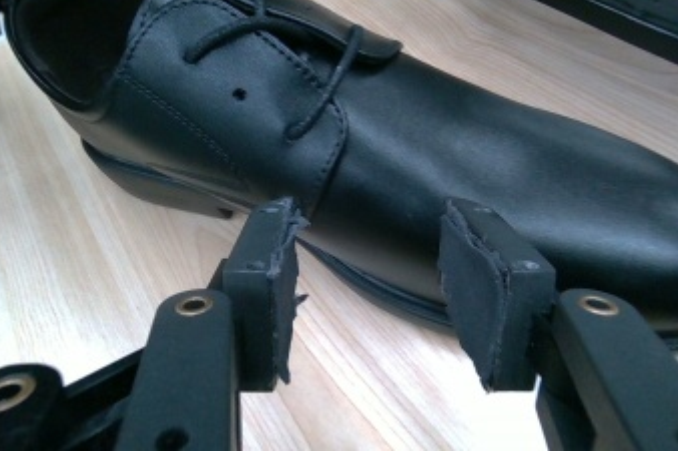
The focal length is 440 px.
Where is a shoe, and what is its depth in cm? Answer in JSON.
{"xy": [239, 103], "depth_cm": 14.5}
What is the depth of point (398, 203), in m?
0.129
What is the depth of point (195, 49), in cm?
14.1
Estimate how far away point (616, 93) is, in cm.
20.3
